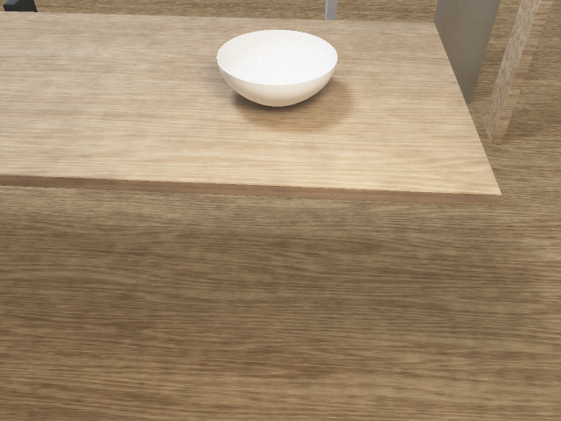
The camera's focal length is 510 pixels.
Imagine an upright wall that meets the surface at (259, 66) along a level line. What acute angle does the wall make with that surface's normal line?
41 deg
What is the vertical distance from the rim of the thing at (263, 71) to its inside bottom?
9.3 cm
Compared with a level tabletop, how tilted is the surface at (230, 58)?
62 deg
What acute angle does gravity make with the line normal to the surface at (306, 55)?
54 deg
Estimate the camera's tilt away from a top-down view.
47 deg
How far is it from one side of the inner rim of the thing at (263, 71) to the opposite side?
25.0 cm
